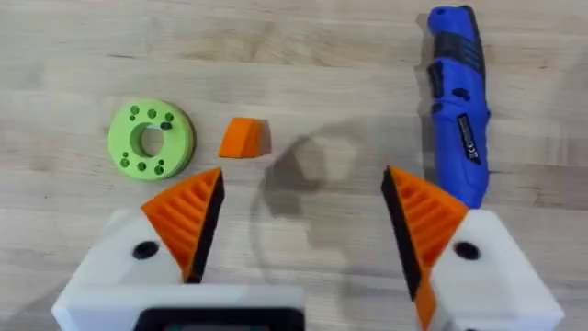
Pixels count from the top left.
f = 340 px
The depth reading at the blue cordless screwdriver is 32.0 centimeters.
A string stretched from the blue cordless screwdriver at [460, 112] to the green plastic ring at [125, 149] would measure 34.4 centimeters.
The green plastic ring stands 2.3 centimeters high.
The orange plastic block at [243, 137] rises 8.7 centimeters from the table.
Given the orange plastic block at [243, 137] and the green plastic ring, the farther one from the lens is the green plastic ring.
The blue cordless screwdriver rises 4.4 centimeters from the table.
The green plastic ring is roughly 9.2 centimeters across.
